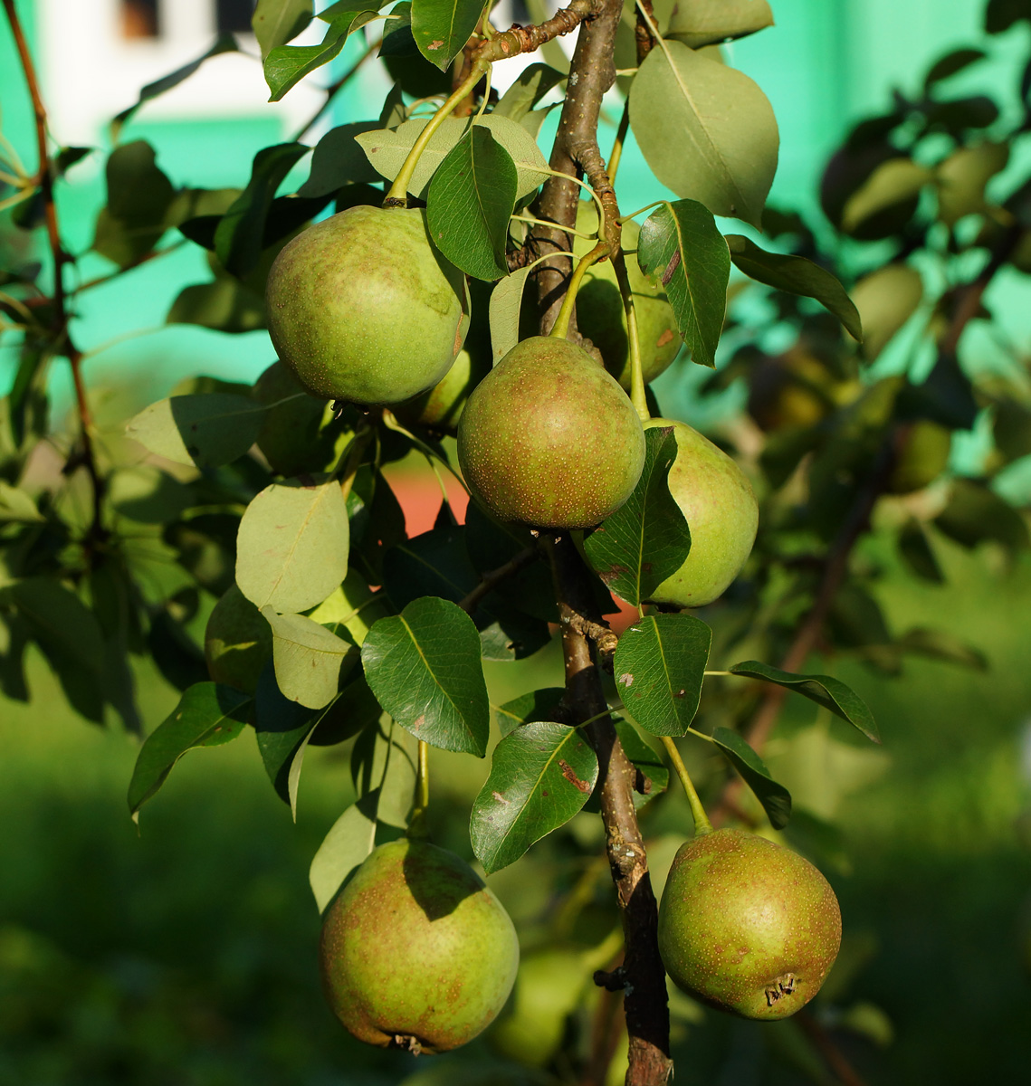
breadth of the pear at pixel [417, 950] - 6.5 cm
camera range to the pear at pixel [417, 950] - 56.2 cm
